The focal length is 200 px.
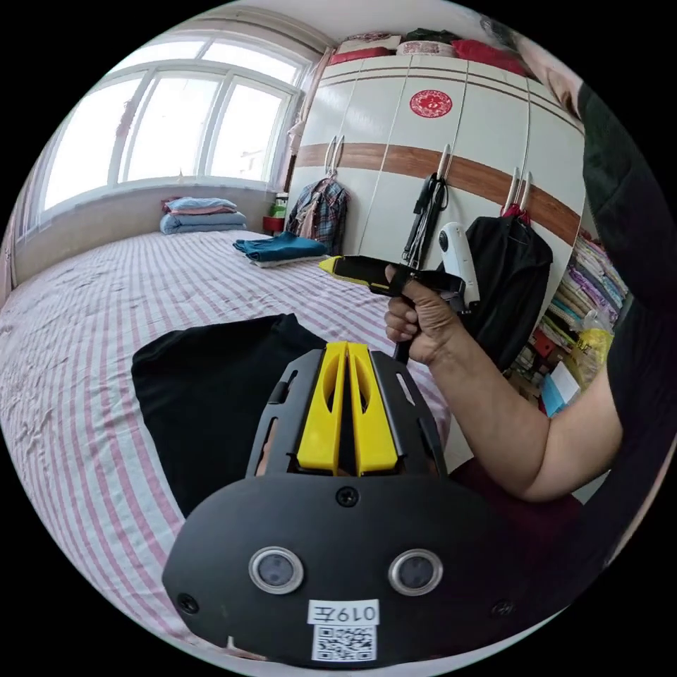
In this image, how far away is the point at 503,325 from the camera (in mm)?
966

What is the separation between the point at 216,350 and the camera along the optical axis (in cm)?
26.9

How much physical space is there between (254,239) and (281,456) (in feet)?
4.119

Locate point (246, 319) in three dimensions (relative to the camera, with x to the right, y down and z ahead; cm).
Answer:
(-20.3, -5.1, 39.8)

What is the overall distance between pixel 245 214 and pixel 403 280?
2.284 meters

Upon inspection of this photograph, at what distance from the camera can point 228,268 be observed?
622mm

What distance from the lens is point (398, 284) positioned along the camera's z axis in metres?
0.209

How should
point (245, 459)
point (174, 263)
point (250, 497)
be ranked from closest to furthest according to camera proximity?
1. point (250, 497)
2. point (245, 459)
3. point (174, 263)

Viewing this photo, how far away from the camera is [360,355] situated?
0.113 meters

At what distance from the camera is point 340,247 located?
161.8 cm

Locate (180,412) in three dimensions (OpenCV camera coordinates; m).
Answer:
(-0.187, 0.081, 0.178)

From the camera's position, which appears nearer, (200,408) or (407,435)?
(407,435)

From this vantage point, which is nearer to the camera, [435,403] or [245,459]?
[245,459]

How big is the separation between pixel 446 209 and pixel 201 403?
1.584 meters

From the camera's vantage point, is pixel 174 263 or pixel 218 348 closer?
pixel 218 348

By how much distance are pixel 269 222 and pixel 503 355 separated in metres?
2.506

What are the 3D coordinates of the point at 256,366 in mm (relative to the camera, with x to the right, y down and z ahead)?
(-119, 33, 264)

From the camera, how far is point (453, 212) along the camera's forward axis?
1.047 meters

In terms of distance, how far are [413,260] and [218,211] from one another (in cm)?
151.2

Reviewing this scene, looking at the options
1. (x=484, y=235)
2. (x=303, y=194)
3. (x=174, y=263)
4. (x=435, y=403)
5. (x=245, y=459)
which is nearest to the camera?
(x=245, y=459)

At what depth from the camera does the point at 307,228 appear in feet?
4.862

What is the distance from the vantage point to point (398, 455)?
6.2 centimetres

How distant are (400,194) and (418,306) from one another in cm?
148.5
